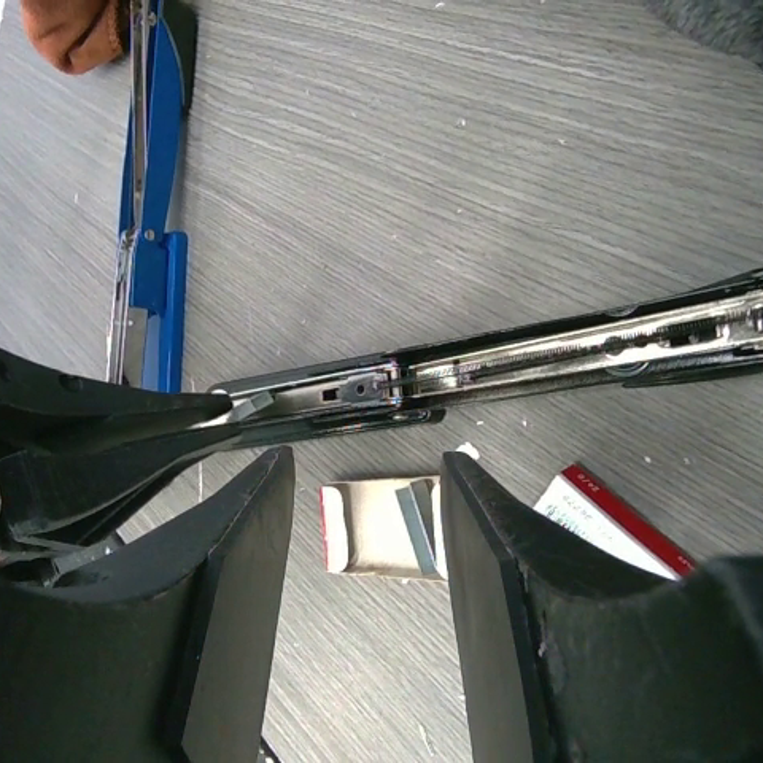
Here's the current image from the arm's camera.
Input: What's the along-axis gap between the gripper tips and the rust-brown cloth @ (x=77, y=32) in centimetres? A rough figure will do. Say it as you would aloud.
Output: Thirty-four centimetres
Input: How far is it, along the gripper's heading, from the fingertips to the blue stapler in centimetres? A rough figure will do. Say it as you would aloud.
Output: Eighteen centimetres
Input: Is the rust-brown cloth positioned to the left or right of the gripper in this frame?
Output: Left
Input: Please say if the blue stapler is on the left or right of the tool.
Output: Left
